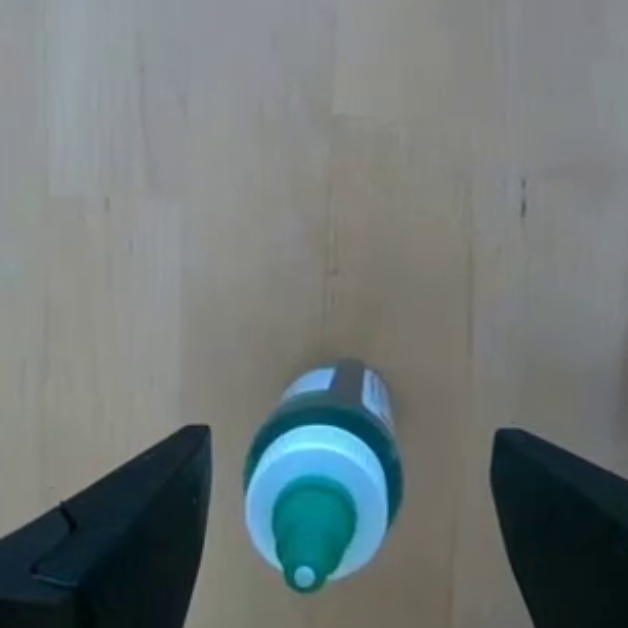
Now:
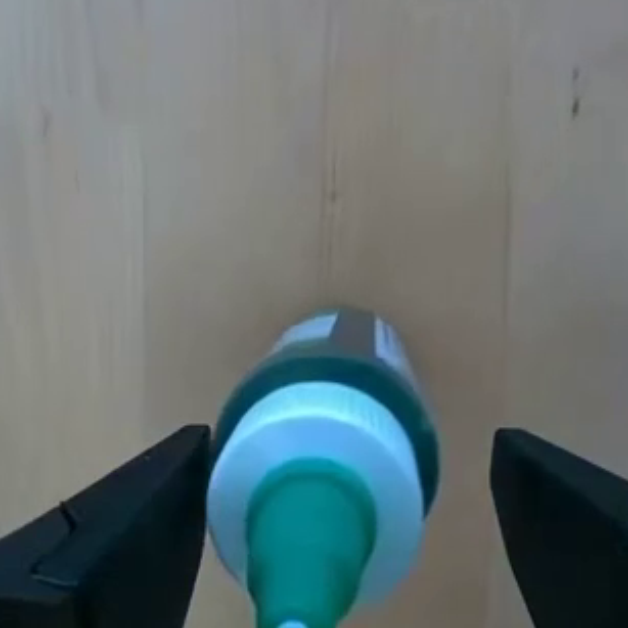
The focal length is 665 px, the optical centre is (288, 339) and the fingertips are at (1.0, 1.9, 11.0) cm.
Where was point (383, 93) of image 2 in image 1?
[374, 192]
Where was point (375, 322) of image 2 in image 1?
[364, 370]
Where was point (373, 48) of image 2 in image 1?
[366, 157]
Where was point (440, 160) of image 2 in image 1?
[418, 246]
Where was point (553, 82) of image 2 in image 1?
[506, 188]
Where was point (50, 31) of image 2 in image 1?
[113, 133]
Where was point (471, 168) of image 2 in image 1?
[442, 253]
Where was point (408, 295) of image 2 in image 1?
[391, 348]
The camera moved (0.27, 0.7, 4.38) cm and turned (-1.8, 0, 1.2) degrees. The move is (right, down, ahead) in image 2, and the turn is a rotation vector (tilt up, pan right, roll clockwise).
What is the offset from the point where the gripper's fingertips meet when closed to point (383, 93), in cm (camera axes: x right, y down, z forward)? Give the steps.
In image 1: (374, 192)
Lens distortion: small
With the camera's turn undone = (374, 192) rotated by (1.8, 0, -1.2) degrees = (371, 168)
Disparity in y = 168 - 93 = 75 px
Pixels from centre = 168 - 339 = -171 px
Depth = (focal length * move down - pixels from centre * move ahead) / disparity = (665 * 0.7 - (-171) * 4.38) / 75 = (465.5 - (-748.98)) / 75 = 1214.48 / 75 = 16.2 cm
Right of the camera = (x - centre x) * depth / focal length = (383 - 288) * 16.2 / 665 = 2.3 cm
Down from the camera = (y - centre y) * depth / focal length = (93 - 339) * 16.2 / 665 = -6.0 cm
From the fingertips = (right, down, depth) - fingertips = (2.3, -6.0, 16.2) - (1.0, 1.9, 11.0) = (1.3, -7.9, 5.2) cm
Between the fingers? no
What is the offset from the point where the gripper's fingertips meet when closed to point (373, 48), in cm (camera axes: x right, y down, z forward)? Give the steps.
In image 1: (366, 157)
Lens distortion: small
With the camera's turn undone = (366, 157) rotated by (1.8, 0, -1.2) degrees = (363, 133)
Disparity in y = 133 - 48 = 85 px
Pixels from centre = 133 - 339 = -206 px
Depth = (focal length * move down - pixels from centre * move ahead) / disparity = (665 * 0.7 - (-206) * 4.38) / 85 = (465.5 - (-902.28)) / 85 = 1367.78 / 85 = 16.1 cm
Right of the camera = (x - centre x) * depth / focal length = (373 - 288) * 16.1 / 665 = 2.1 cm
Down from the camera = (y - centre y) * depth / focal length = (48 - 339) * 16.1 / 665 = -7.0 cm
From the fingertips = (right, down, depth) - fingertips = (2.1, -7.0, 16.1) - (1.0, 1.9, 11.0) = (1.1, -8.9, 5.1) cm
Between the fingers? no
